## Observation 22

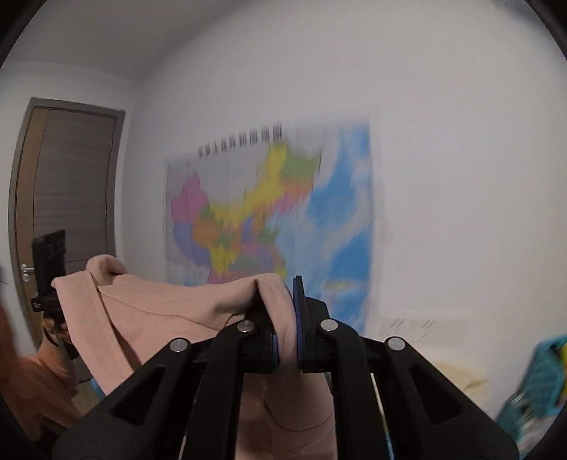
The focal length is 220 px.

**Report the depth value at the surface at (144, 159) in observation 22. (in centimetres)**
107.7 centimeters

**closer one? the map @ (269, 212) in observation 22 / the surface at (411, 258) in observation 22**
The surface at (411, 258) in observation 22

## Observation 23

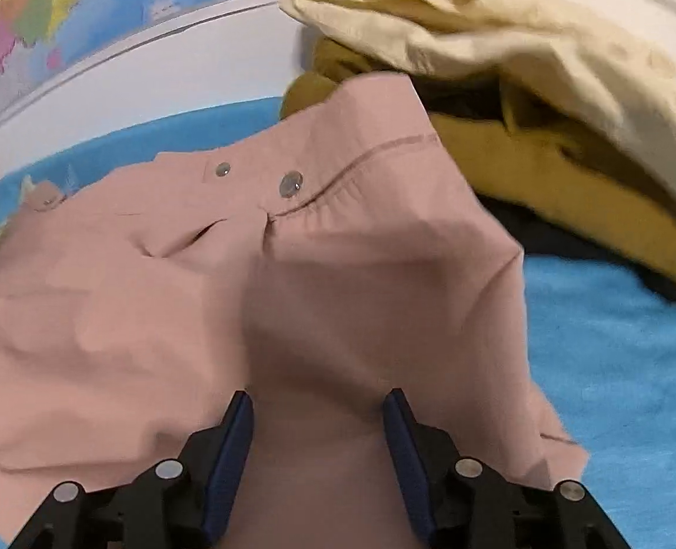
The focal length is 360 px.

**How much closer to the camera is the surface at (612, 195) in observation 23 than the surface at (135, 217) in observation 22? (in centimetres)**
99.5 centimeters

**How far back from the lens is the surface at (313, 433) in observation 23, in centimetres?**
10.7 centimeters

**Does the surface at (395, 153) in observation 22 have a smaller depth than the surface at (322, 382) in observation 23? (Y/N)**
N

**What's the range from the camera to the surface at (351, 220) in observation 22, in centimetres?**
54.7 centimeters

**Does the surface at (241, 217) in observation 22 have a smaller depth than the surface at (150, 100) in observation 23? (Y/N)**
N

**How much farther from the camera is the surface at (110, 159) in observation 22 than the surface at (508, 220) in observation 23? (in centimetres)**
100.7 centimeters

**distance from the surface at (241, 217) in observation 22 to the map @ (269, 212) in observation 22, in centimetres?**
11.2 centimeters

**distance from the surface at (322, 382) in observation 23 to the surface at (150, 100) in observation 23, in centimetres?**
39.7 centimeters

